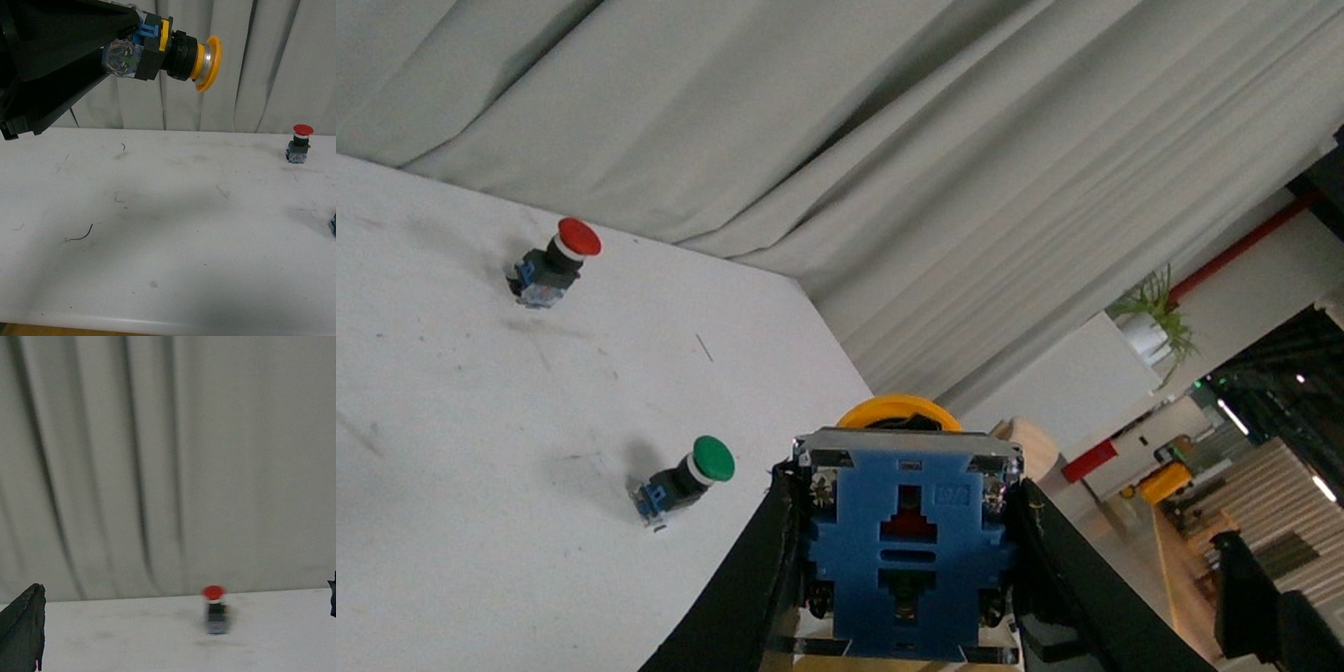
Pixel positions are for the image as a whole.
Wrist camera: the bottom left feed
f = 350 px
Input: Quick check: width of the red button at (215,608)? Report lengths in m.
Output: 0.037 m
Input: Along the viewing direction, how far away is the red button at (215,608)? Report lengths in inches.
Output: 22.8 in
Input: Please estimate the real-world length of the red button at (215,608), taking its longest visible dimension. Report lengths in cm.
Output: 8.3 cm
